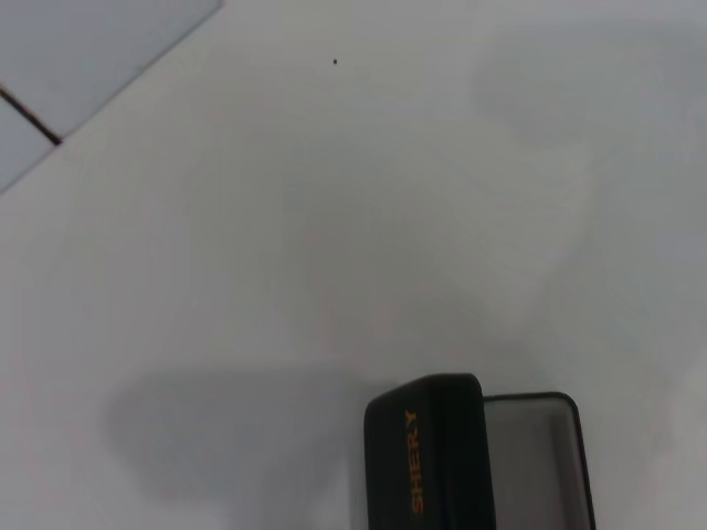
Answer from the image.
So how far away from us is the surface at x=473, y=122 in this picture in centimeters? Return JSON. Answer: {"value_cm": 32.6}
So how far away from us is the surface at x=181, y=71 in this picture in centimeters? Return JSON. Answer: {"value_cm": 32.5}
So how far away from us is the surface at x=307, y=188 in this picture in centimeters? Return JSON. Answer: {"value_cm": 30.9}
So how far away from us is the surface at x=274, y=52 in this picture in centimeters? Return JSON. Answer: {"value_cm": 33.3}
So how far away from us is the surface at x=519, y=415 in this picture in centimeters? Return JSON. Answer: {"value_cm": 27.6}
So how far away from us is the surface at x=348, y=144 in this picture in centimeters? Return JSON. Answer: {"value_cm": 31.9}
